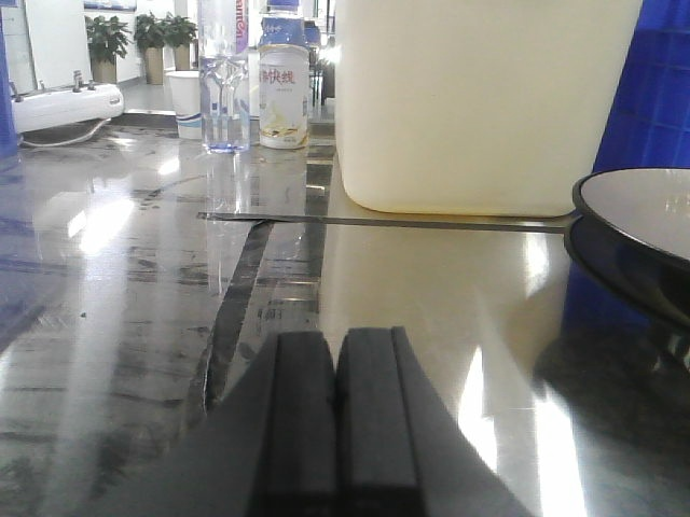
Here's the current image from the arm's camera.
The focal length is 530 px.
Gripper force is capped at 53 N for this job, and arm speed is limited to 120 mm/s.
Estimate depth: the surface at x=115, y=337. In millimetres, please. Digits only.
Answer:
290
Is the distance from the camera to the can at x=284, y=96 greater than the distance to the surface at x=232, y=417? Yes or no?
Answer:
Yes.
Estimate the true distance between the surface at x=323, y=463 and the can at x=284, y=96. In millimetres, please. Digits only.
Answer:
683
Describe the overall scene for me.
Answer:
A dark gripper points out over a glossy, reflective dark surface. A big cream-coloured container stands towards the back, with drinks and a cup to its left and a round dark-rimmed object at the right edge. Potted plants are visible in the bright background.
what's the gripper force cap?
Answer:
53 N
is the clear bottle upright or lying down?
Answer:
Upright
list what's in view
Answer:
A cream container, a clear bottle, a white labelled drink bottle, a paper cup, a white device with a cable, a round dark-rimmed object, blue objects, potted plants and the gripper.
